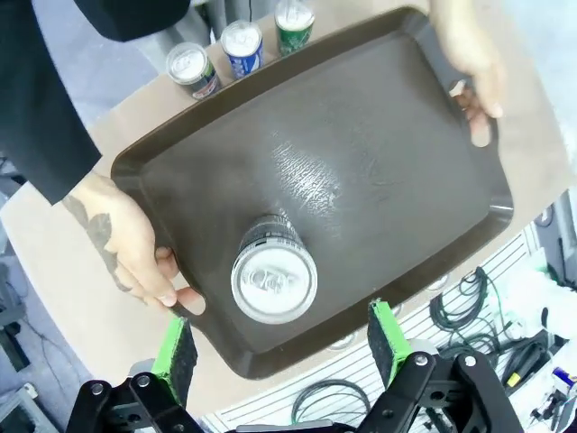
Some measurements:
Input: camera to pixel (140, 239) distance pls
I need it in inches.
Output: The depth is 10.3 inches.
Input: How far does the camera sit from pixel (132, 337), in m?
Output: It's roughly 0.550 meters from the lens.
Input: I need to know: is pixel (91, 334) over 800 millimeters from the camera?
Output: No.
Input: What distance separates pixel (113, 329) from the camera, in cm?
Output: Roughly 54.6 centimeters from the viewpoint.
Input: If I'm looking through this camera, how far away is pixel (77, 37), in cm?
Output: 125.6 centimeters from the camera.
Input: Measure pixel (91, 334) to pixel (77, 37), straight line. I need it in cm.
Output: Close to 153.8 centimeters.
